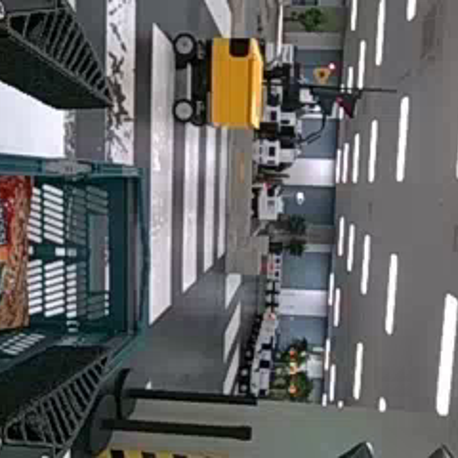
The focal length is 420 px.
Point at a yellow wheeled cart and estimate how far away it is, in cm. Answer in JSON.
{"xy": [224, 62], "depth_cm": 343.1}
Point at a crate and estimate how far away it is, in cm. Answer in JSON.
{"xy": [88, 233], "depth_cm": 47.3}
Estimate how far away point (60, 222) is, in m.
0.47
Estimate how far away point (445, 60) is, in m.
4.63
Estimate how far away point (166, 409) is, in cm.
293.8
